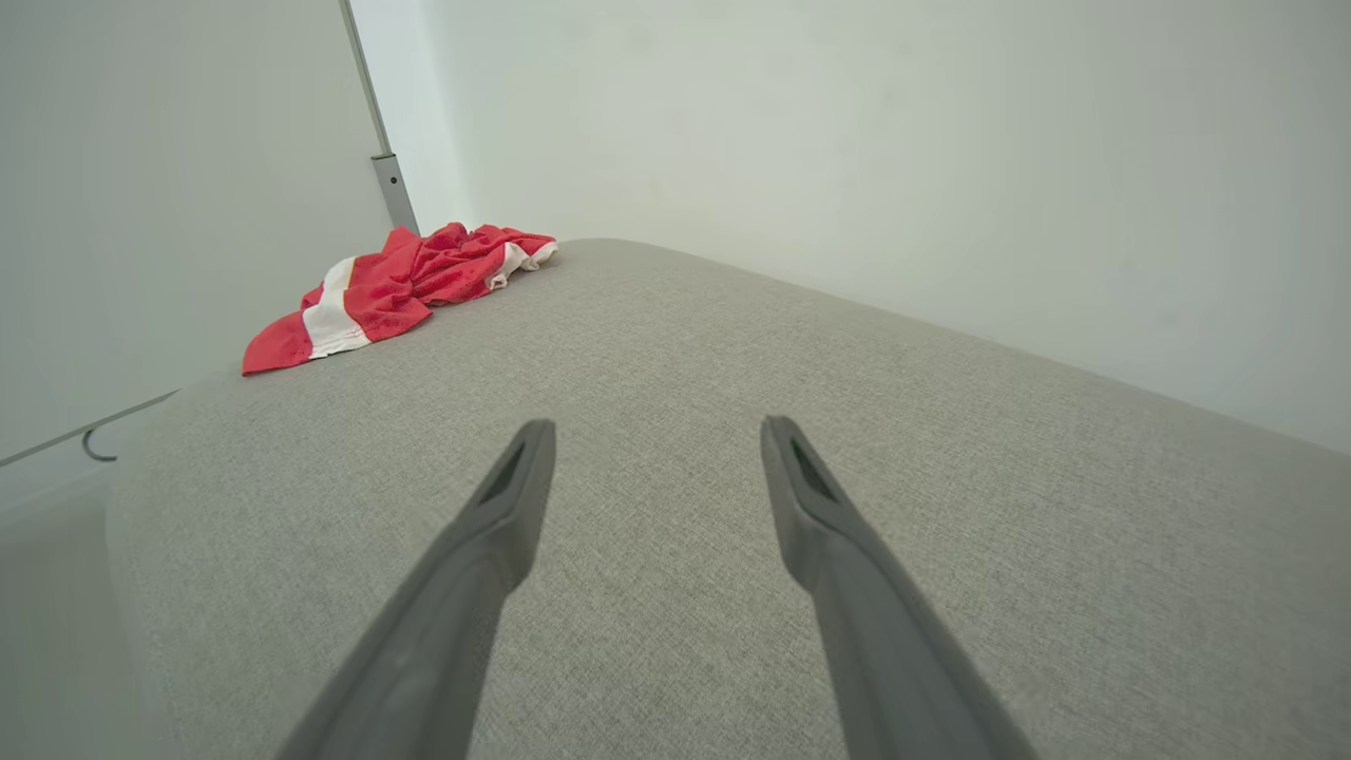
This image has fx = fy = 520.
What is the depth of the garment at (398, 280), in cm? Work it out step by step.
Physical span ≈ 24.3 cm
Opposite edges: (245, 351), (511, 229)
Span in the image = √((511 - 245)² + (351 - 229)²) = 293 px
Distance = focal length × physical span / span in the image = 520 × 24.3 / 293 = 43.1 cm
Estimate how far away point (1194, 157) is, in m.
0.355
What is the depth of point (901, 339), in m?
0.344
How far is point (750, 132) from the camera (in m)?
0.578
